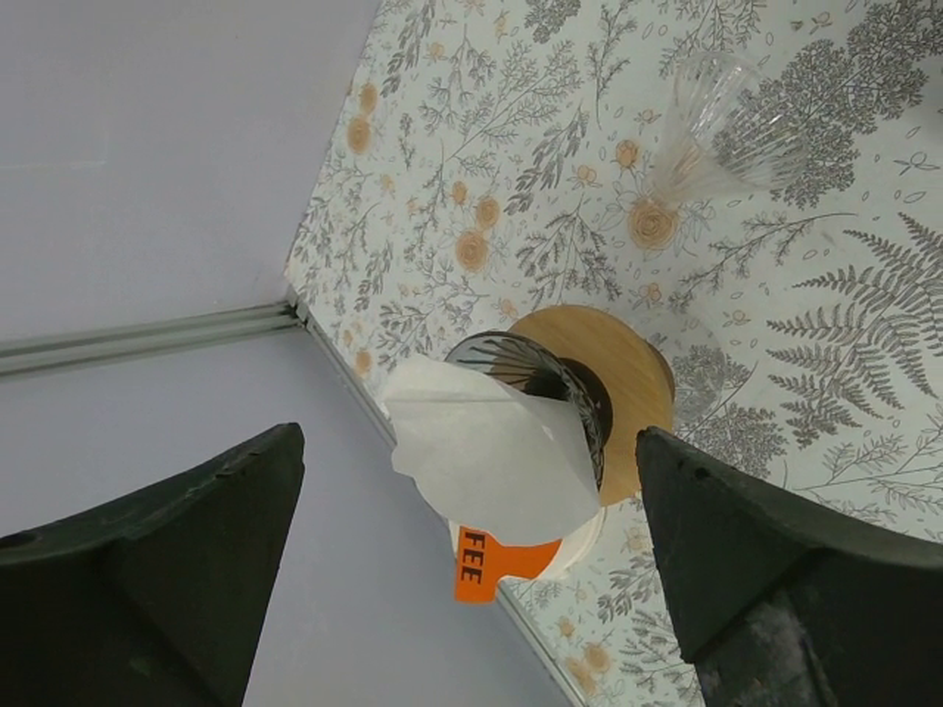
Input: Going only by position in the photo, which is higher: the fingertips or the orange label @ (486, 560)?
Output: the fingertips
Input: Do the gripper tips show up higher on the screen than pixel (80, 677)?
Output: yes
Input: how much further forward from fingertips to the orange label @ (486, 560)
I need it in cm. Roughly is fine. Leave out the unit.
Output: 11
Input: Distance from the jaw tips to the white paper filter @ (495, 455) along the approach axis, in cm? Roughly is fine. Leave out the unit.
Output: 5
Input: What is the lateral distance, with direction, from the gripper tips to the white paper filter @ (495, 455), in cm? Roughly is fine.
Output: right by 1
